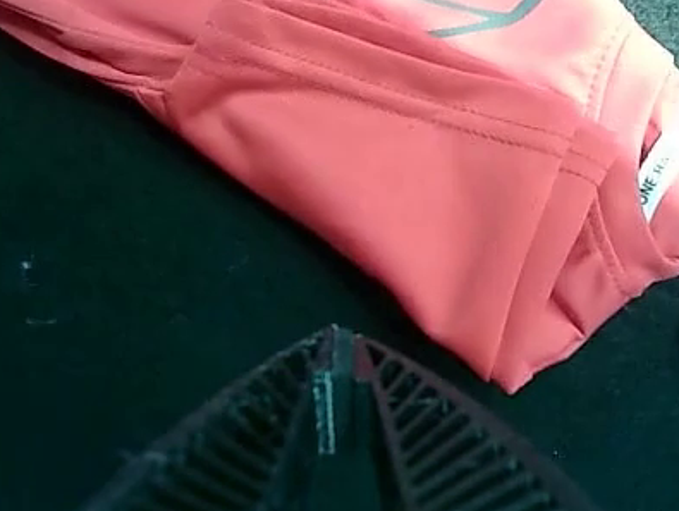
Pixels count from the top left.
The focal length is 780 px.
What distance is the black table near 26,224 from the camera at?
Looking through the camera, the black table near 26,224 is about 26.6 centimeters away.
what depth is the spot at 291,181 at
The distance from the camera to the spot at 291,181 is 24.5 centimeters.
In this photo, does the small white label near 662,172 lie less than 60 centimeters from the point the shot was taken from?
Yes
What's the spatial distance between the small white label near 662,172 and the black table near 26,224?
The straight-line distance between the small white label near 662,172 and the black table near 26,224 is 20.9 centimeters.
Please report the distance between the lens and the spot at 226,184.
Along the camera's viewing axis, the spot at 226,184 is 26.3 centimeters out.
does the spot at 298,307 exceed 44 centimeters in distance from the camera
No
